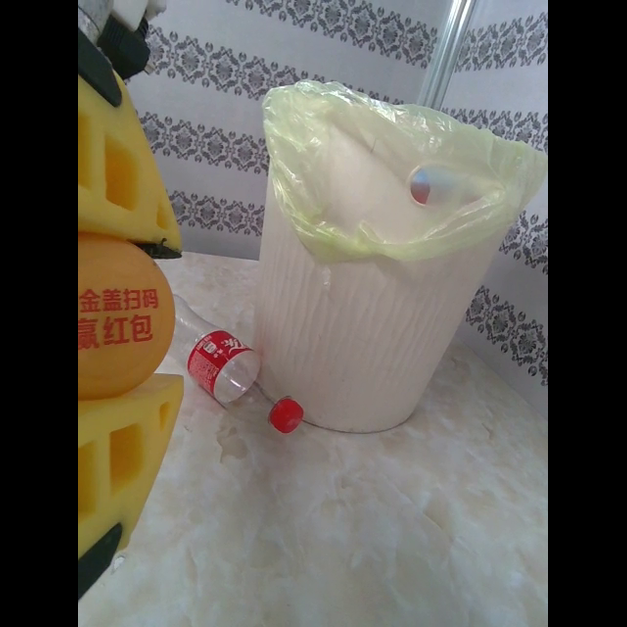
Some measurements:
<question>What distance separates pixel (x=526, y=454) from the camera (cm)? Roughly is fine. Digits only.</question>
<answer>44</answer>
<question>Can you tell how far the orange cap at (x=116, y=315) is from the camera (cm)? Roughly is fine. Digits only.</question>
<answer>7</answer>
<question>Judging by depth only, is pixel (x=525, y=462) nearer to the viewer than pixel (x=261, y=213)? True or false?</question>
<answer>True</answer>
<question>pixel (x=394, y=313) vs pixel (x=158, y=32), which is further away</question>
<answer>pixel (x=158, y=32)</answer>
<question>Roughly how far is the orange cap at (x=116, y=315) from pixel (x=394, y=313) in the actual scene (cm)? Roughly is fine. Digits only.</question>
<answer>28</answer>
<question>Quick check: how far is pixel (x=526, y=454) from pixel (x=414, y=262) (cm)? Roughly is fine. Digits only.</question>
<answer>30</answer>
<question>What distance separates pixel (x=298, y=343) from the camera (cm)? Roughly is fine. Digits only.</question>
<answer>37</answer>
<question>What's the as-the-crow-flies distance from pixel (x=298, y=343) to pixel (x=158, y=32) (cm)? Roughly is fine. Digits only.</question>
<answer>63</answer>
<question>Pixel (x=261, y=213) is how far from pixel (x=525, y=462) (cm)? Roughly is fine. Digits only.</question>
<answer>67</answer>
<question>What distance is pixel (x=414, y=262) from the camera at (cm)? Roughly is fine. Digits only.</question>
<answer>30</answer>
